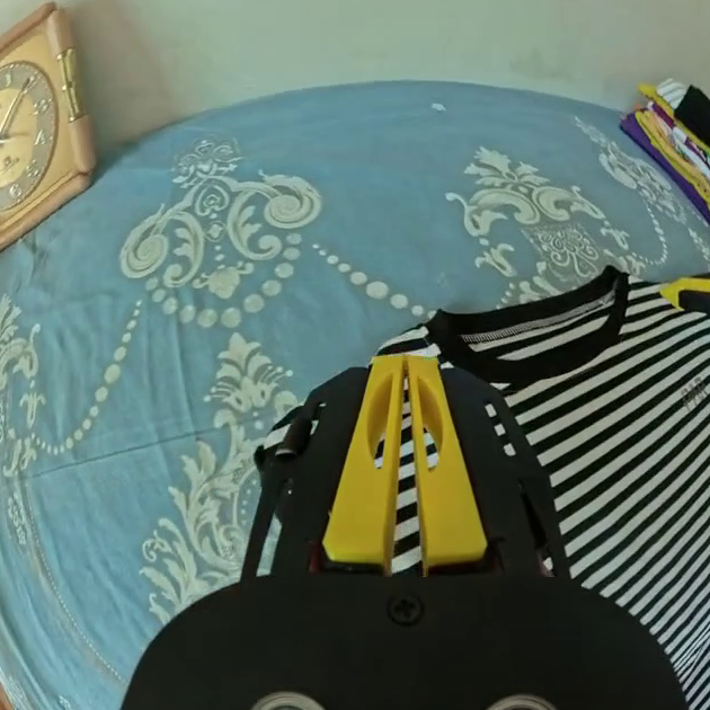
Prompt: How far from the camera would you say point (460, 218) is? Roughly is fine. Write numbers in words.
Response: twenty-eight centimetres

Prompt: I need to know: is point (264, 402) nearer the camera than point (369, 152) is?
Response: yes

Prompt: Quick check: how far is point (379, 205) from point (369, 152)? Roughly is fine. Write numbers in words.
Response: nine centimetres

